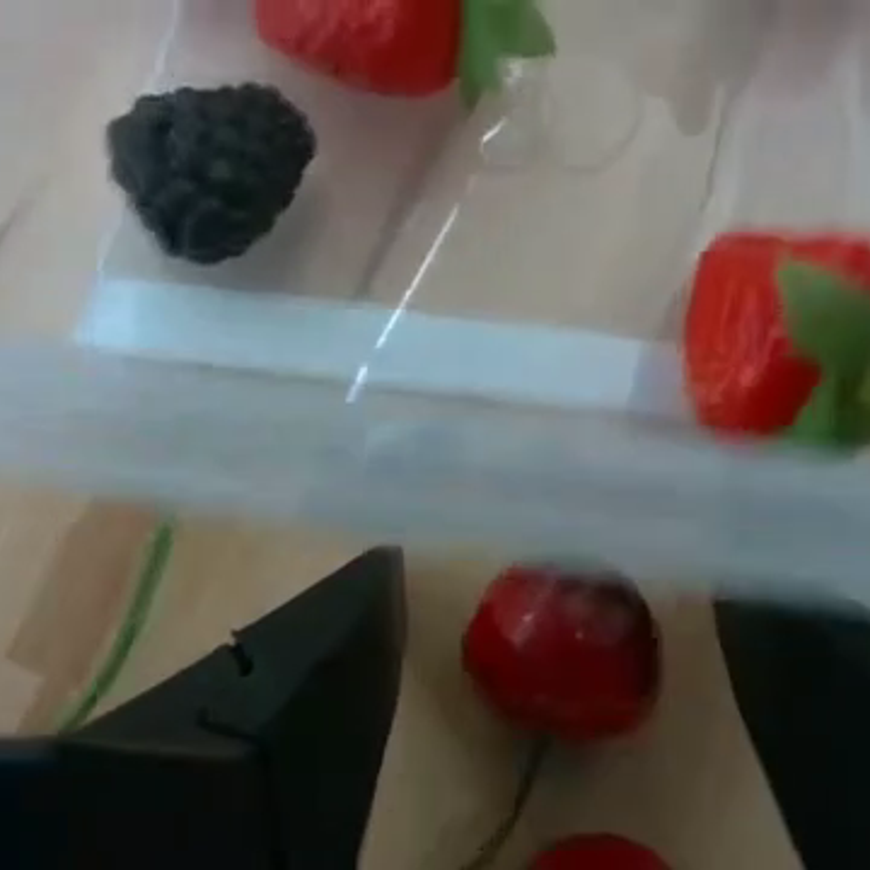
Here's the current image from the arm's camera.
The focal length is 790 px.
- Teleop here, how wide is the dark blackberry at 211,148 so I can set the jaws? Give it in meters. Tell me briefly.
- Looks like 0.029 meters.
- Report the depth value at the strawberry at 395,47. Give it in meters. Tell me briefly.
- About 0.125 meters from the camera.
